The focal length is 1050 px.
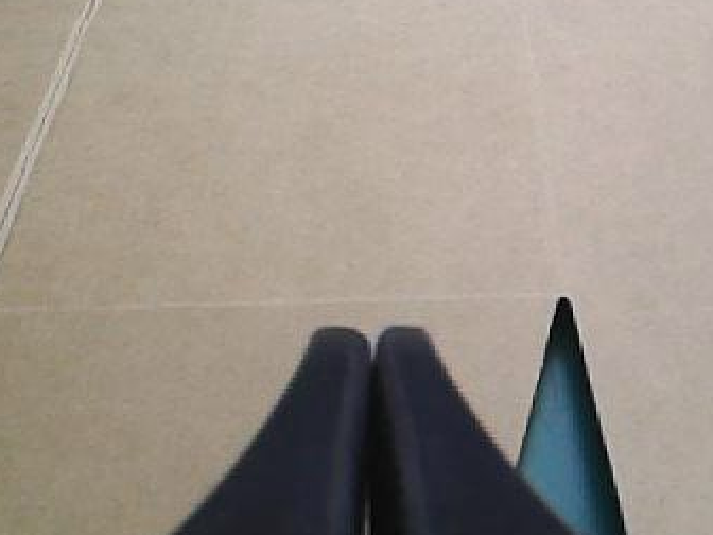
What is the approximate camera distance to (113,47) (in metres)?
0.42

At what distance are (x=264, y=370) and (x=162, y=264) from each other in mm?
54

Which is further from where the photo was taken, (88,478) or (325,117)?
(325,117)

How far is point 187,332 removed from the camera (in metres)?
0.32

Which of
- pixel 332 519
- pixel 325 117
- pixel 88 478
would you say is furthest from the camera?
pixel 325 117

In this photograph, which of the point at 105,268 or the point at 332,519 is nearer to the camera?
the point at 332,519

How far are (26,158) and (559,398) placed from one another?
20.0cm

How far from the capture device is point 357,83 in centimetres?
39.8

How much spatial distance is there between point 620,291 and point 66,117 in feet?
0.68

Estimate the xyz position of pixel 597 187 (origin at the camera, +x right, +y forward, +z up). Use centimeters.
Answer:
(8.2, 35.8, 2.7)

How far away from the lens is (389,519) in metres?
0.10

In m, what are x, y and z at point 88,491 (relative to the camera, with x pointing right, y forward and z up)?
(-0.070, 0.286, -0.058)

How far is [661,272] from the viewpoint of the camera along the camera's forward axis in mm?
334

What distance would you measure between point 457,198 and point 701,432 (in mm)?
108

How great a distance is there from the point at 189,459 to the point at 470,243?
113mm

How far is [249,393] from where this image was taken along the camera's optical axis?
1.001ft

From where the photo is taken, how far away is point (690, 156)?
1.206ft

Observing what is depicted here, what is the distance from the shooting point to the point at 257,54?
1.353 feet

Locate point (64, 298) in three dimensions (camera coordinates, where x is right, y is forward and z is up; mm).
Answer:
(-90, 329, -9)

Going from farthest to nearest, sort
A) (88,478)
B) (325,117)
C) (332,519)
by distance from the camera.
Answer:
(325,117) > (88,478) > (332,519)

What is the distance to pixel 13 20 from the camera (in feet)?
1.41

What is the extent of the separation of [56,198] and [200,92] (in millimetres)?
73

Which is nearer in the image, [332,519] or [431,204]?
[332,519]
